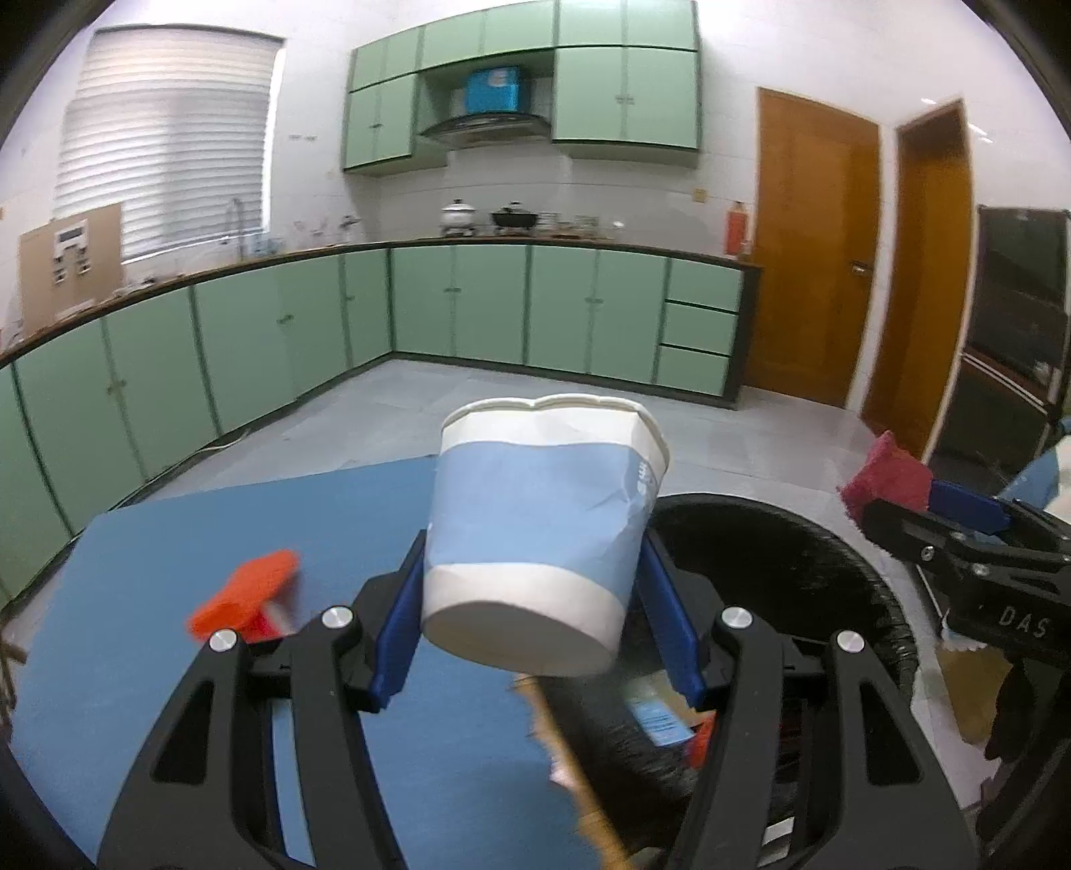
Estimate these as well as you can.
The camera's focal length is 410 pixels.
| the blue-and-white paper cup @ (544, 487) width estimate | 5.5 cm |
